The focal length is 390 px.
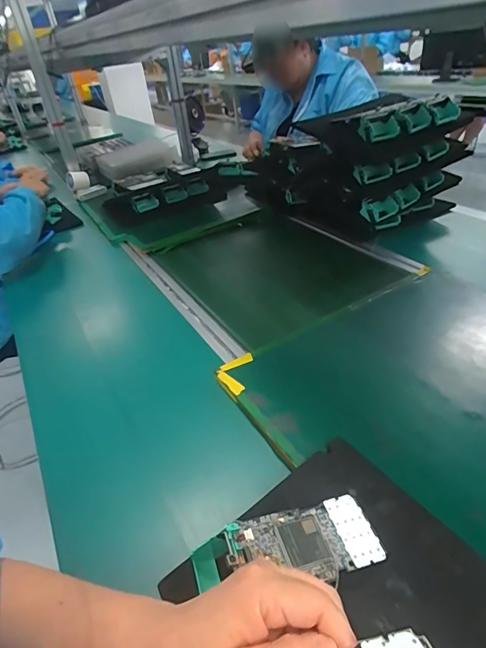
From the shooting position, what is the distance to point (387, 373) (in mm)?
570

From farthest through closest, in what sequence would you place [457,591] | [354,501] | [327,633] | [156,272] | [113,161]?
[113,161] > [156,272] > [354,501] > [457,591] > [327,633]

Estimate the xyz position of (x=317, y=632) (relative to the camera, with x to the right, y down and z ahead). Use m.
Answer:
(0.041, 0.172, 0.218)

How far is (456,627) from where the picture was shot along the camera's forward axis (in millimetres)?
316

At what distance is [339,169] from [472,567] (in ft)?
3.077

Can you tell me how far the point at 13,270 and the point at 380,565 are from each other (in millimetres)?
1069

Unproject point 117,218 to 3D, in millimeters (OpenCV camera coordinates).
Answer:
(-390, -328, 1221)

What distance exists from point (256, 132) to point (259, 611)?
6.454 feet

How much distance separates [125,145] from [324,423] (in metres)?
1.996

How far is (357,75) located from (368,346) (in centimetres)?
130.7

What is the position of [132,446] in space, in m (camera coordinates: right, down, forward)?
(-0.352, 0.388, 1.245)

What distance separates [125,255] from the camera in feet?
3.425

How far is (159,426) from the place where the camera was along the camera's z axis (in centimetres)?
119.8

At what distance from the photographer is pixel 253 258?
44.63 inches

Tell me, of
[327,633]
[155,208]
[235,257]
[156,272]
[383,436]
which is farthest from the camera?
[155,208]

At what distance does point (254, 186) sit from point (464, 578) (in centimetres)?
126.8

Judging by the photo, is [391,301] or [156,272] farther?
[156,272]

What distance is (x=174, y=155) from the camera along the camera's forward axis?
1.770 m

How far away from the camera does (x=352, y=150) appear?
982 millimetres

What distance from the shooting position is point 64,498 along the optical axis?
1.245 m

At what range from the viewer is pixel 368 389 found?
1.812 feet

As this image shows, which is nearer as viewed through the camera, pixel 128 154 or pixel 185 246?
pixel 185 246

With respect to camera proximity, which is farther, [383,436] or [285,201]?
[285,201]
